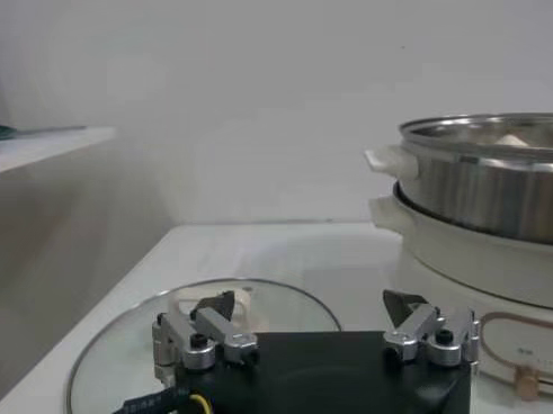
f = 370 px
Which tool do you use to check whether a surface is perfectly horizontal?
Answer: A spirit level.
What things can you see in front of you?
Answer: I can see a clear round lid, a white pot with a metal steamer section, a white tabletop, a shelf on the left and my own gripper.
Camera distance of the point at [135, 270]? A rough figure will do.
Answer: roughly 604 millimeters
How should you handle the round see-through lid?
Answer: Grip it gently by its handle and set it down softly, because glass can crack or chip.
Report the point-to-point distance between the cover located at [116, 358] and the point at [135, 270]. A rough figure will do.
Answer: roughly 215 millimeters
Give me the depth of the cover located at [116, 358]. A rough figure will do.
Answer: roughly 405 millimeters
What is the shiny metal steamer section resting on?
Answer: The metal steamer section is resting on the white pot.
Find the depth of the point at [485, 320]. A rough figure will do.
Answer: roughly 314 millimeters
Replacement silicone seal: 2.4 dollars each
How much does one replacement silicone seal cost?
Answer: One replacement silicone seal costs 2.4 dollars.
